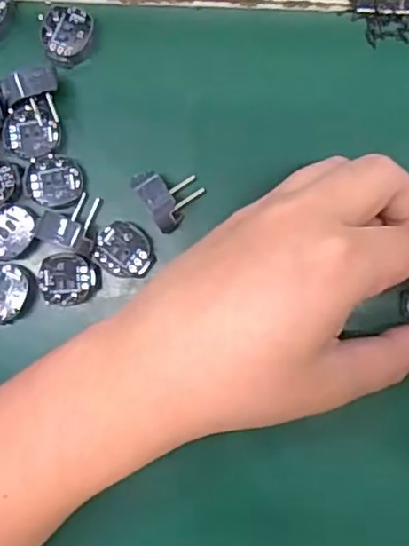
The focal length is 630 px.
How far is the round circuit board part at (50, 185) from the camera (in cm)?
31.2
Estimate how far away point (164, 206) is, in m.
0.281
